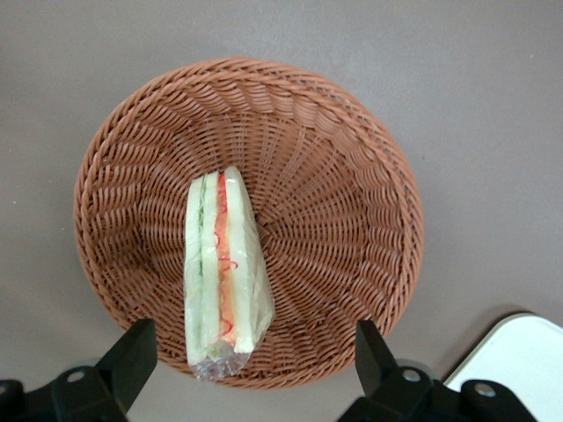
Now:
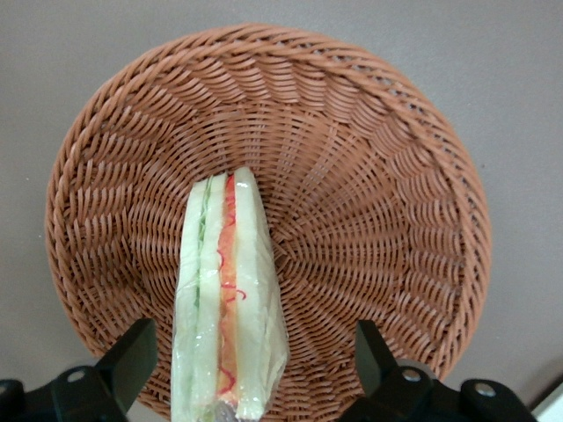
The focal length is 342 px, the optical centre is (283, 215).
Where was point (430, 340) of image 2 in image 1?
[384, 296]
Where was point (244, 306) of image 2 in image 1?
[237, 273]
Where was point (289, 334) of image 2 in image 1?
[275, 299]
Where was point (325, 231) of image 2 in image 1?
[299, 214]
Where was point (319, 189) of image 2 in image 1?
[293, 181]
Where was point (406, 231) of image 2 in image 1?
[364, 212]
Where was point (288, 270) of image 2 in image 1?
[272, 247]
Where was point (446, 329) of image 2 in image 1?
[394, 286]
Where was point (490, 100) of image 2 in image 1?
[426, 105]
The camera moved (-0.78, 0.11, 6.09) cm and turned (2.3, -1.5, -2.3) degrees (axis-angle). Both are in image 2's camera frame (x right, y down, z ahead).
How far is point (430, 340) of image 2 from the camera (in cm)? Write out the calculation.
Match in image 1: (384, 296)
Lens distortion: small
Without the rotation = (384, 296) rotated by (-2.3, 1.5, 2.3) degrees = (391, 316)
Disparity in x = 391 - 430 = -39 px
Pixels from centre = 391 - 283 = 108 px
Depth = (focal length * move right - pixels from centre * move ahead) / disparity = (342 * (-0.78) - 108 * 6.09) / (-39) = (-266.76 - 657.72) / (-39) = -924.48 / (-39) = 23.7 cm
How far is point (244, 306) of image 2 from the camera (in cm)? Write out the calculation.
Match in image 1: (237, 273)
Lens distortion: small
Without the rotation = (237, 273) rotated by (-2.3, 1.5, 2.3) degrees = (243, 285)
Disparity in y = 285 - 306 = -21 px
Pixels from centre = 285 - 215 = 70 px
Depth = (focal length * move down - pixels from centre * move ahead) / disparity = (342 * 0.11 - 70 * 6.09) / (-21) = (37.62 - 426.3) / (-21) = -388.68 / (-21) = 18.5 cm
